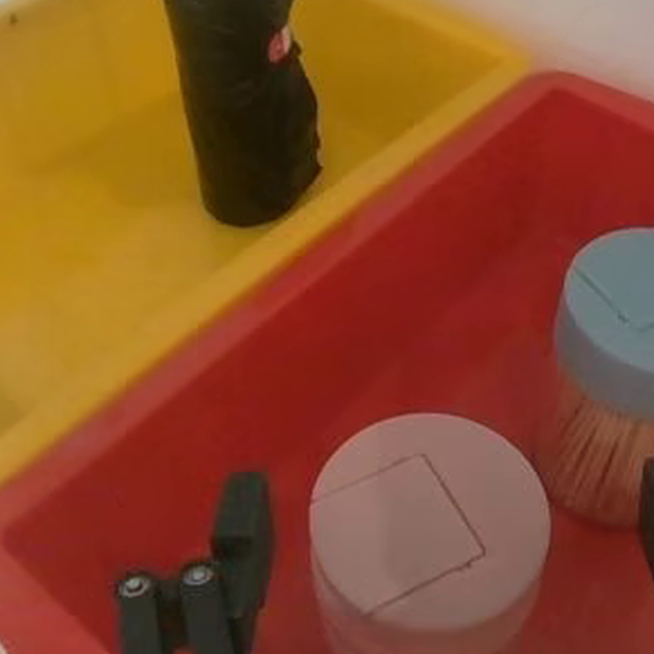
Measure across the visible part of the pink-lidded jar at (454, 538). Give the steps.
True size: about 4.8 cm
Opposite edges: (310, 550), (550, 531)
Size in pixels = sqrt((550 - 310)^2 + (550 - 531)^2) = 241 px
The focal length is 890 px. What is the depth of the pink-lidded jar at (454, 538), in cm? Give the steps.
Depth = focal length * true size / size in pixels = 890 * 4.8 / 241 = 17.7 cm
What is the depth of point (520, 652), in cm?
24.5
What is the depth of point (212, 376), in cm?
22.6
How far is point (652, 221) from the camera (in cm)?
31.2
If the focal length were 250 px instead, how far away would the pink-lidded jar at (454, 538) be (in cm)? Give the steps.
Depth = focal length * true size / size in pixels = 250 * 4.8 / 241 = 5.0 cm
